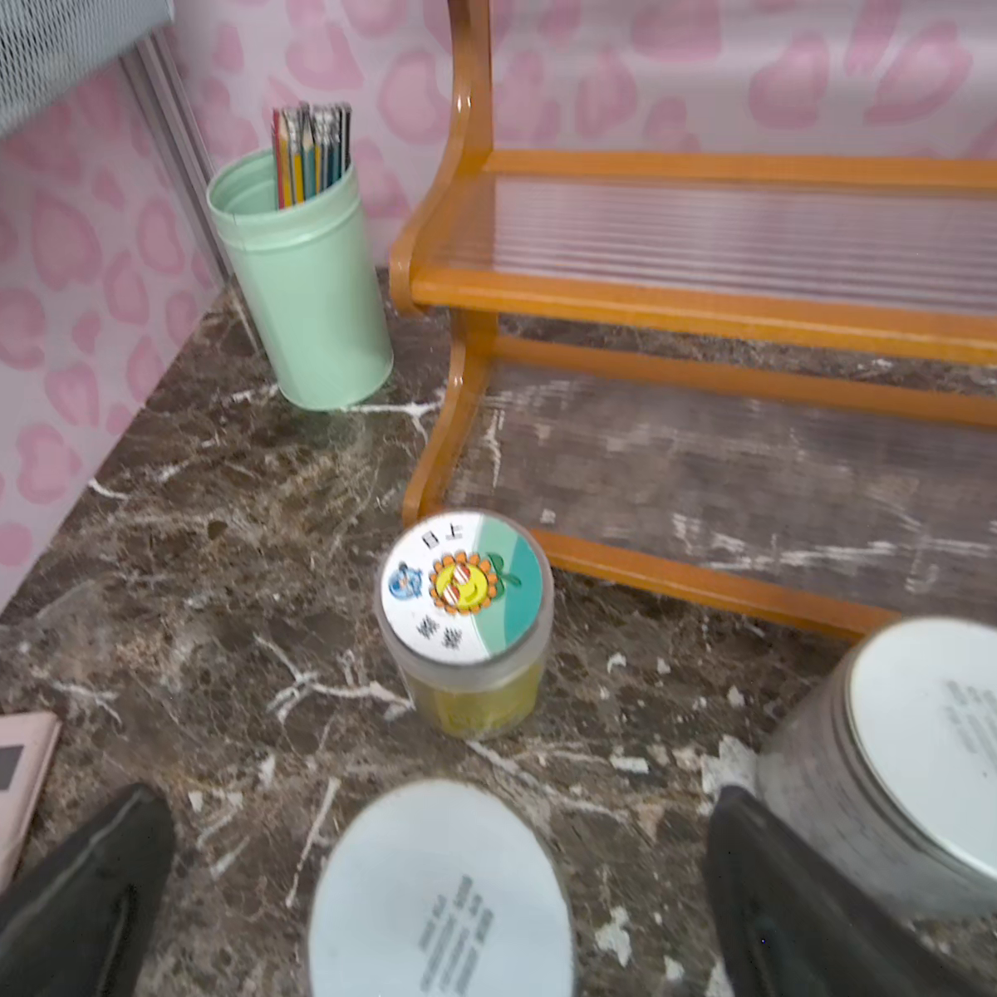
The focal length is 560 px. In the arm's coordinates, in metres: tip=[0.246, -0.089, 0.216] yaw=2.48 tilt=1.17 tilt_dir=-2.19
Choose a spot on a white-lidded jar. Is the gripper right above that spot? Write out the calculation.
White-lidded jar: pixel (439, 898)
Going straight down, the gripper lands at: (463, 892)
Offset right in the picture: about -0.007 m
Offset up in the picture: about -0.001 m
Picture right, in the arm's axes = (cos(yaw), sin(yaw)) = (cos(2.48), sin(2.48)) = (-0.789, 0.614)
Picture up, in the arm's axes = (-sin(yaw), cos(yaw)) = (-0.614, -0.789)
Move = offset right * picture right + offset up * picture up = -0.007 * (-0.789, 0.614) + (-0.001) * (-0.614, -0.789) = (0.006, -0.004) m
Goal = tip + move = (0.246, -0.089) + (0.006, -0.004) = (0.252, -0.093) m
Distance to move = sqrt(0.006^2 + (-0.004)^2) = 0.007 m
Lined up (within 0.02 m)? 0.007 < 0.02, so yes
